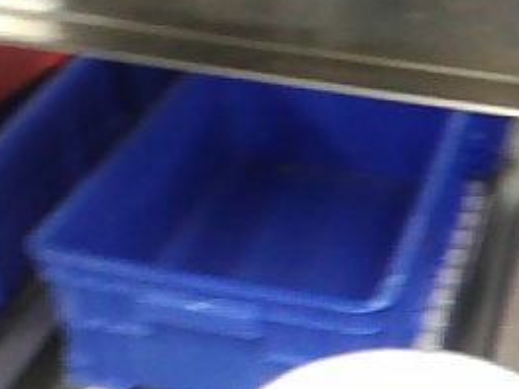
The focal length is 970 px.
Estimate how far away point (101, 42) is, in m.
0.492
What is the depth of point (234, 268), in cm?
109.0
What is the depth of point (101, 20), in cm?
48.4
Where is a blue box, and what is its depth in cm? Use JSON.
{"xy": [288, 238], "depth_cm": 110.7}
